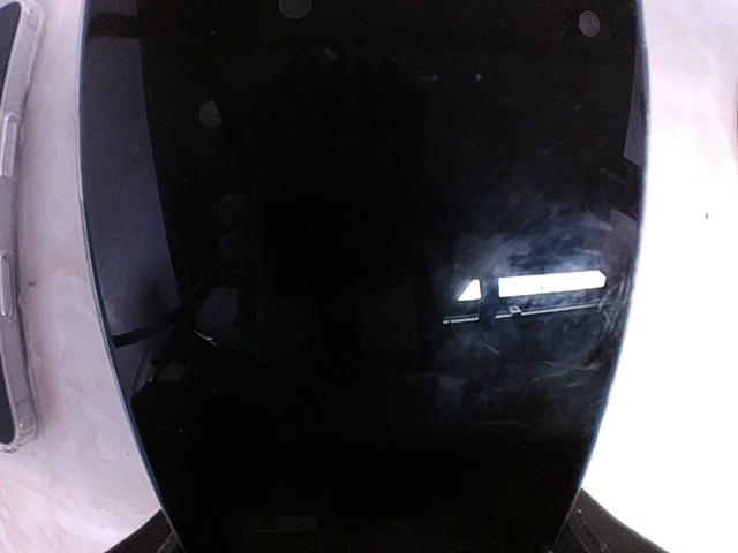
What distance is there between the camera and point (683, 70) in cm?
9.3

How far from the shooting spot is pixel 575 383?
0.055 meters

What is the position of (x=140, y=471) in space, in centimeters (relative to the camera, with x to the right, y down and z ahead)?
(-6.7, 5.7, 9.7)

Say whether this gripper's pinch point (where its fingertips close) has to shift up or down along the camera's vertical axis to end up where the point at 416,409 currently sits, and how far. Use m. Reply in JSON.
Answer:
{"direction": "up", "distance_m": 0.032}

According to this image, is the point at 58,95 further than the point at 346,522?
Yes

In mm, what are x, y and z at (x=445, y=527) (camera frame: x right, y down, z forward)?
(13, 43, 60)

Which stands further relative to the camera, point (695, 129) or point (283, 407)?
point (695, 129)

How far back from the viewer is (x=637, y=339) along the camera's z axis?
3.81 inches

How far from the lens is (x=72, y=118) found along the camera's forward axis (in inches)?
3.56

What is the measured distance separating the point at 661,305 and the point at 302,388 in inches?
4.02

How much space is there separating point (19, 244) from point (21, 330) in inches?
1.03

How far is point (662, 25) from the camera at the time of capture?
3.61 inches

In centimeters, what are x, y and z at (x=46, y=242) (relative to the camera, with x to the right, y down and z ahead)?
(-9.4, -1.0, 9.3)

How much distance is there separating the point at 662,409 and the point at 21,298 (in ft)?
0.656

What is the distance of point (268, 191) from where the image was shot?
0.167 ft

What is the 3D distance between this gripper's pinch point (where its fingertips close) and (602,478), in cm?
7.0

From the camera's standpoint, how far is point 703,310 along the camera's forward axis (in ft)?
0.318

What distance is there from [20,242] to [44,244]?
0.012 meters

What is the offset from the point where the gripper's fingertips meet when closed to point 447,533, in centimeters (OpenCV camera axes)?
(1.2, -0.6, -3.4)

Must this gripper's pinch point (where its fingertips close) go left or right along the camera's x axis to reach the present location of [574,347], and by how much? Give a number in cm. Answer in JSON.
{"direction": "right", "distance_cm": 2.9}

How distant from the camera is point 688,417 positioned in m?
0.099

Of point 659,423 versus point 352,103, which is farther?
point 659,423

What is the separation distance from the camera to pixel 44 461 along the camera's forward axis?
0.096 metres

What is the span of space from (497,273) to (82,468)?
13.2cm

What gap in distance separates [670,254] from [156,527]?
14.3cm
